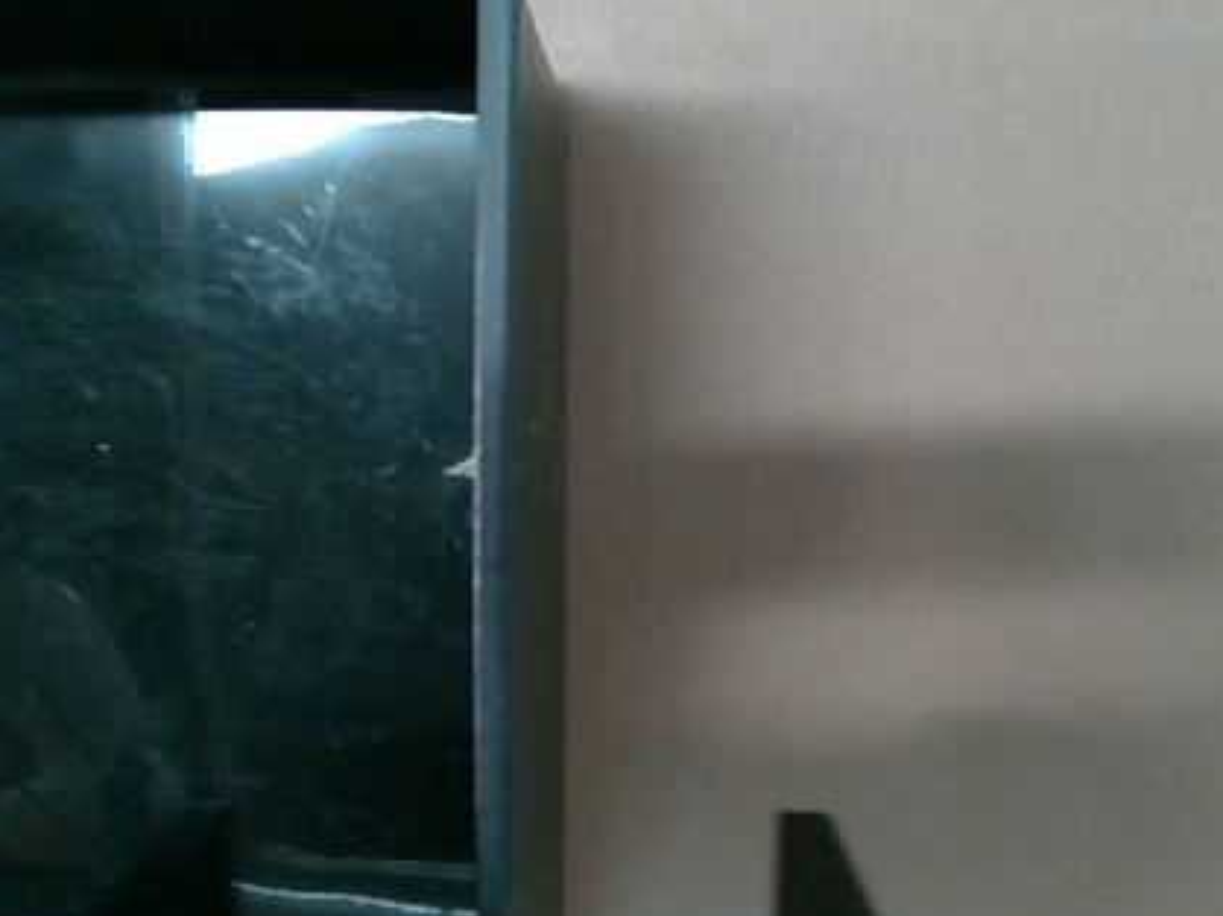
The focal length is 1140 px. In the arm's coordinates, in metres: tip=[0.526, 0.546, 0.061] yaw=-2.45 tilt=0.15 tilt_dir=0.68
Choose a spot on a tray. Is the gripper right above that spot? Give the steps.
Tray: pixel (501, 323)
Going straight down, the gripper lands at: (526, 829)
Offset right in the image: about 0.009 m, ignoring height (the point only appears left of the landing spot because of the viewpoint)
Offset up in the image: about 0.077 m
Image right, in the arm's axes = (cos(yaw), sin(yaw)) = (cos(-2.45), sin(-2.45)) = (-0.770, -0.638)
Image up, in the arm's axes = (-sin(yaw), cos(yaw)) = (0.638, -0.770)
Move = offset right * image right + offset up * image up = 0.009 * (-0.770, -0.638) + 0.077 * (0.638, -0.770) = (0.042, -0.065) m
Goal = tip + move = (0.526, 0.546) + (0.042, -0.065) = (0.568, 0.481) m
Length of the move = sqrt(0.042^2 + (-0.065)^2) = 0.077 m
Lined up (within 0.02 m)? 0.077 >= 0.02, so no
